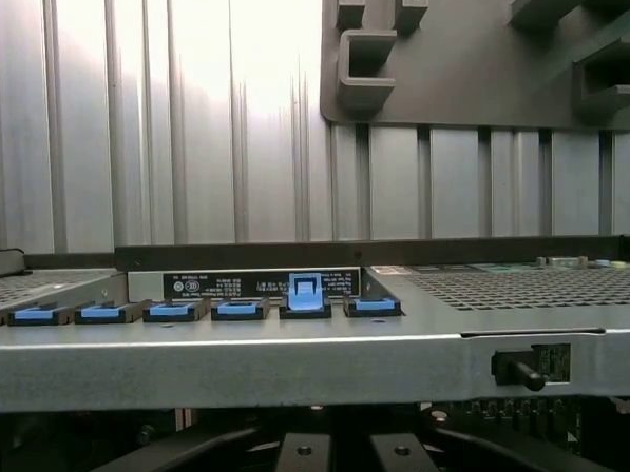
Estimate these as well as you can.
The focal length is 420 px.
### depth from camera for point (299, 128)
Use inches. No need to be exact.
Estimated at 10 in.

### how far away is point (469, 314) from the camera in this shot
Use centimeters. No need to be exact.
The camera is 12 cm from point (469, 314).

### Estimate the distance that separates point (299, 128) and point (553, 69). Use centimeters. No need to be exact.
About 17 cm apart.

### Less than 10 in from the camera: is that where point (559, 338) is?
Yes

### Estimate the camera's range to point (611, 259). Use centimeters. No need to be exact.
Approximately 25 cm.

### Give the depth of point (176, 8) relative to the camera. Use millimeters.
It's 263 mm away.

